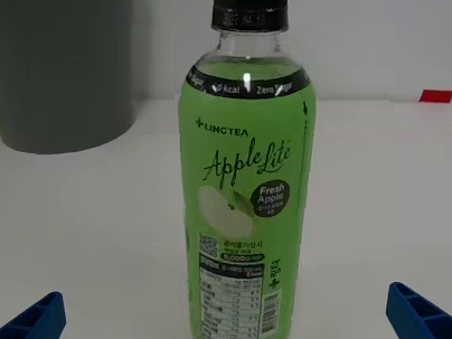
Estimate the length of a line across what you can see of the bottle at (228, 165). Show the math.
Physical size ≈ 5.8 cm
Edges: (181, 165), (310, 165)
Size in pixels = 310 - 181 = 129 px
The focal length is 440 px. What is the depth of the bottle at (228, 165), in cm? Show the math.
Distance from the camera = focal length · physical size / size in pixels = 440 · 5.8 / 129 = 19.8 cm
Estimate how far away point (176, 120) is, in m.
0.56
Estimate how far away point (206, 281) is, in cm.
22.2
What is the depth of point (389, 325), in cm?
27.4
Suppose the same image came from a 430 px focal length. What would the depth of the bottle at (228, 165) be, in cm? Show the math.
Distance from the camera = focal length · physical size / size in pixels = 430 · 5.8 / 129 = 19.3 cm
